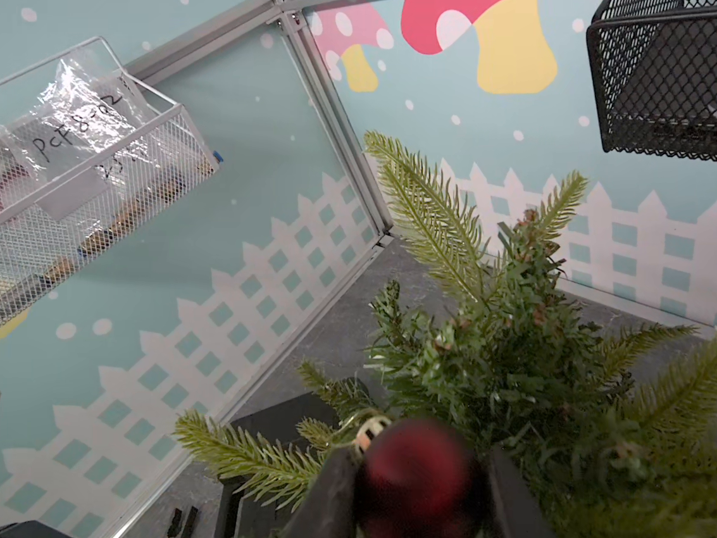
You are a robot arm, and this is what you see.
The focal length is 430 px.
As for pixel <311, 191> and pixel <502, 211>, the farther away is pixel <311, 191>.
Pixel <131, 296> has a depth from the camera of 64 cm.
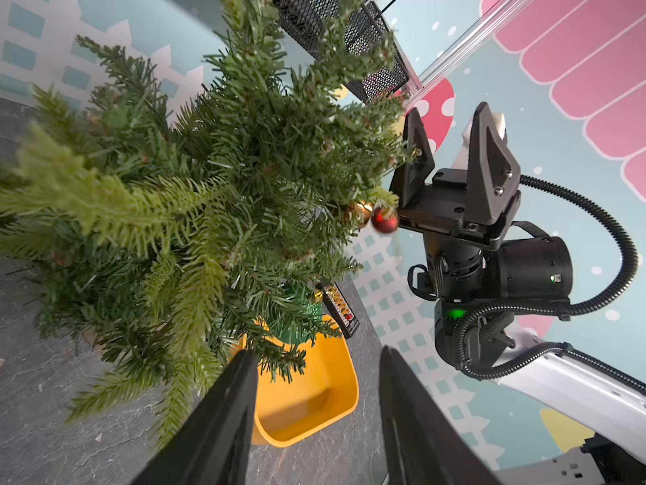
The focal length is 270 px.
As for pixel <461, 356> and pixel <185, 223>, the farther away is pixel <461, 356>.
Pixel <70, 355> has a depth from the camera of 28 cm.
